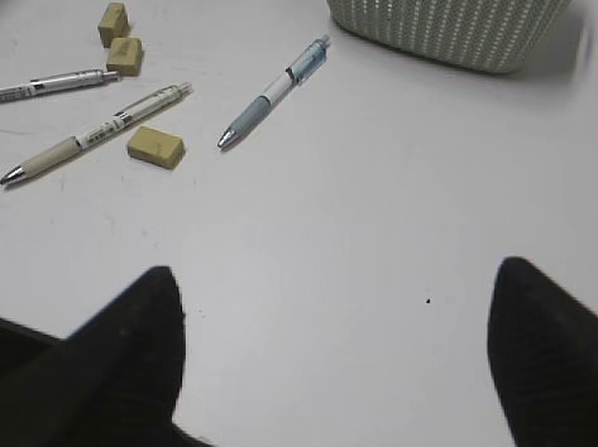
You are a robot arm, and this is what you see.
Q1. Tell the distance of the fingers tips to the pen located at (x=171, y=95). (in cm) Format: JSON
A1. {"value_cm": 37.4}

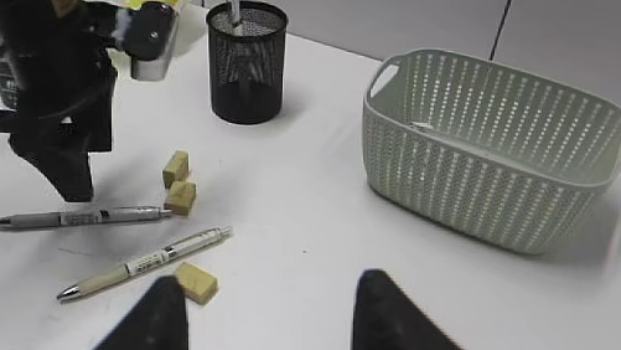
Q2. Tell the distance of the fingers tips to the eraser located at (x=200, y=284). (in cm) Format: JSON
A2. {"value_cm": 34.0}

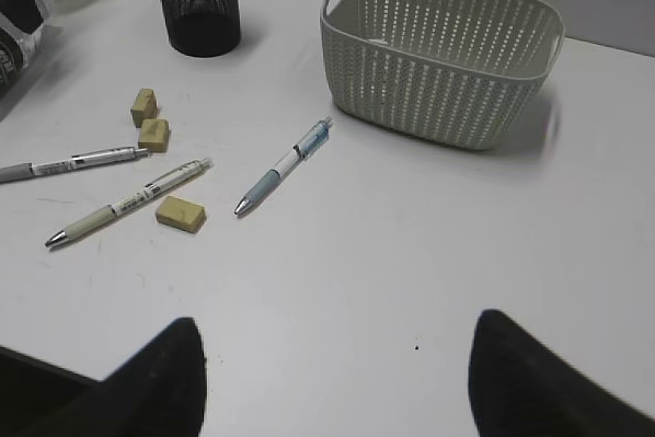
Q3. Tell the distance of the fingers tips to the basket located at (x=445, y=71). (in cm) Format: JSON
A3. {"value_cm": 36.7}

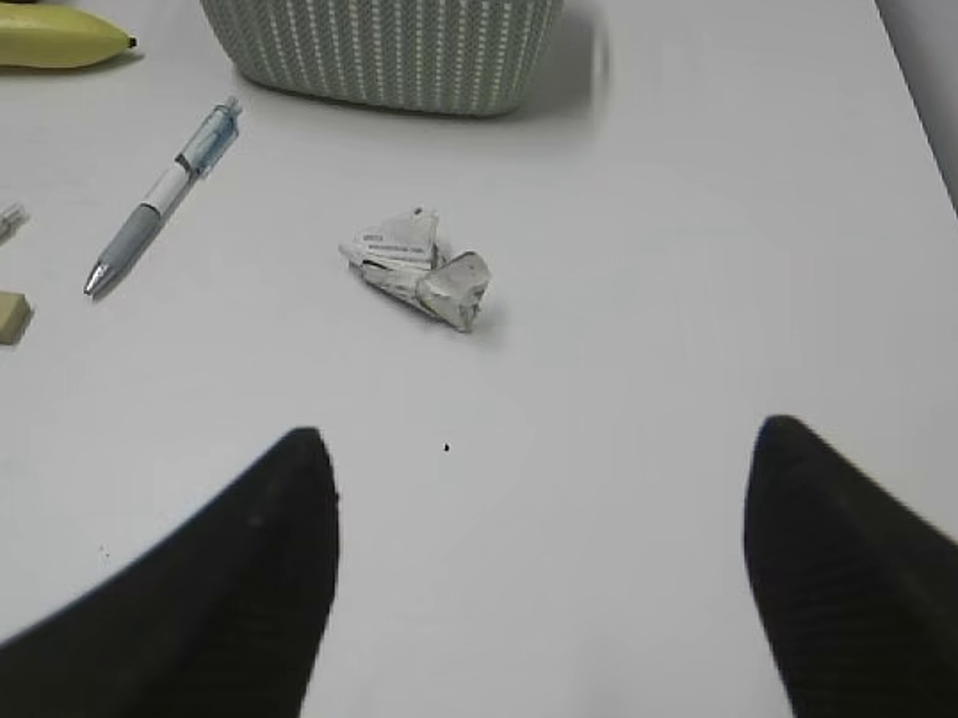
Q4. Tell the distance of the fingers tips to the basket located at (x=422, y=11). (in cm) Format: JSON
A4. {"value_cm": 37.2}

